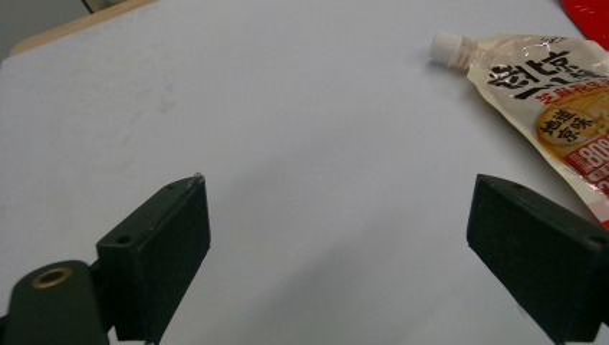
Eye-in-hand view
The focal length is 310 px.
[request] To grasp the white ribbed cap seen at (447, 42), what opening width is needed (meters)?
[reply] 0.018 meters
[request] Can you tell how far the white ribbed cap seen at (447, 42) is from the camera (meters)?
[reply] 0.205 meters
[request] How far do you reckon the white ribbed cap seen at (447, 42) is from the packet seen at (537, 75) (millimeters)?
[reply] 58 millimeters
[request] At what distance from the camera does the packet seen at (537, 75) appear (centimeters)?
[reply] 19.1 centimeters
